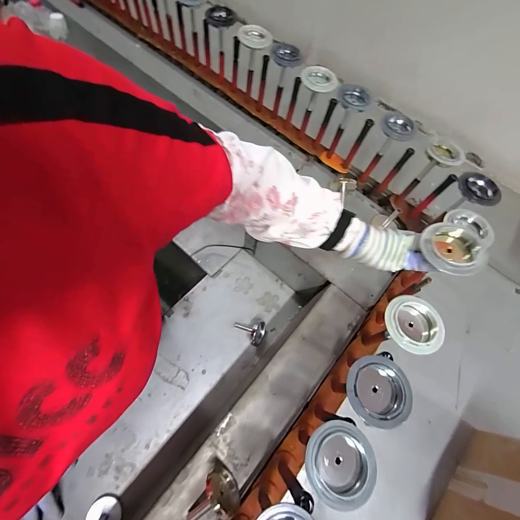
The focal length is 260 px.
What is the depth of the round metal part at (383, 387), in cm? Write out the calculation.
Endpoints: (379, 354), (379, 428)
True size ≈ 9.5 cm
Size in the image = 428 - 354 = 74 px
Depth = focal length · true size / size in the image = 260 · 9.5 / 74 = 33.4 cm
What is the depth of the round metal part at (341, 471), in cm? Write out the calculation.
Endpoints: (341, 420), (341, 511)
True size ≈ 10.4 cm
Size in the image = 511 - 420 = 91 px
Depth = focal length · true size / size in the image = 260 · 10.4 / 91 = 29.7 cm
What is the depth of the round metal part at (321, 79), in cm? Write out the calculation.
Endpoints: (300, 79), (338, 79)
True size ≈ 8.7 cm
Size in the image = 338 - 300 = 38 px
Depth = focal length · true size / size in the image = 260 · 8.7 / 38 = 59.5 cm
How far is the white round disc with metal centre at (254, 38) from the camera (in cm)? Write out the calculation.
Endpoints: (236, 33), (273, 40)
True size ≈ 9.2 cm
Size in the image = √((273 - 236)² + (40 - 33)²) = 38 px
Depth = focal length · true size / size in the image = 260 · 9.2 / 38 = 62.9 cm
